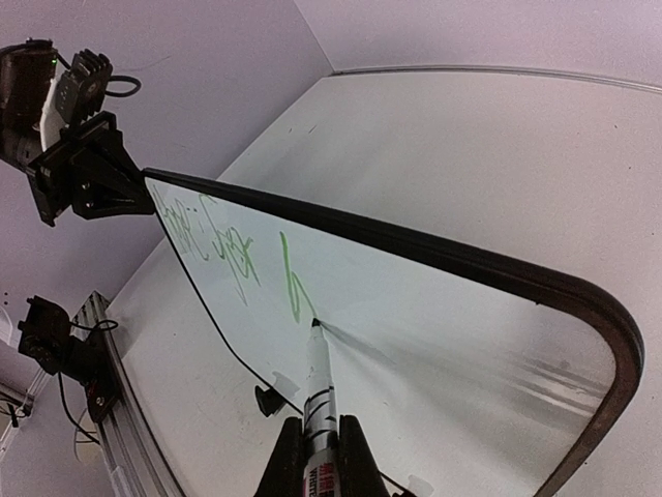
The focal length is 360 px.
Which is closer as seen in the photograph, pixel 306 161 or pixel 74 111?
pixel 74 111

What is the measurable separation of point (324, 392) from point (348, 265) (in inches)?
1.55

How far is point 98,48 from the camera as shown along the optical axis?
1.556ft

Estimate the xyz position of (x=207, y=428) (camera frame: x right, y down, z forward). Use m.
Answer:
(-0.124, 0.190, 0.335)

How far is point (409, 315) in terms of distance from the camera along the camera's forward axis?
9.6cm

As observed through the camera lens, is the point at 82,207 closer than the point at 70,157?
No

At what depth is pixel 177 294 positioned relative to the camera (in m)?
0.510

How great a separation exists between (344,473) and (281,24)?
2.730ft

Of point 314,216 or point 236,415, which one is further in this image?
point 236,415

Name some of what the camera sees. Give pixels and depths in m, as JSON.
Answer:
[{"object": "fresh stroke", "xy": [293, 285], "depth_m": 0.141}, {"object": "whiteboard", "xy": [445, 311], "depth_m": 0.084}, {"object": "white marker", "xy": [319, 383], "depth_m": 0.106}]

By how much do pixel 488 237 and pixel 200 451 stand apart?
0.367 m

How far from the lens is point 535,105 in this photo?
393 mm

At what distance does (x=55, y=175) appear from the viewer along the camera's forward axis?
21.7 centimetres

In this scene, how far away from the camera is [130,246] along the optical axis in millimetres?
628

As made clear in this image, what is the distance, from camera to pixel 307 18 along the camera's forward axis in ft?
2.285

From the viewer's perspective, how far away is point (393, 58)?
65.1 centimetres

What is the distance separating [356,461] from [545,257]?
0.284 m

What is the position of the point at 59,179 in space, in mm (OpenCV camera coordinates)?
(-208, -55, 224)
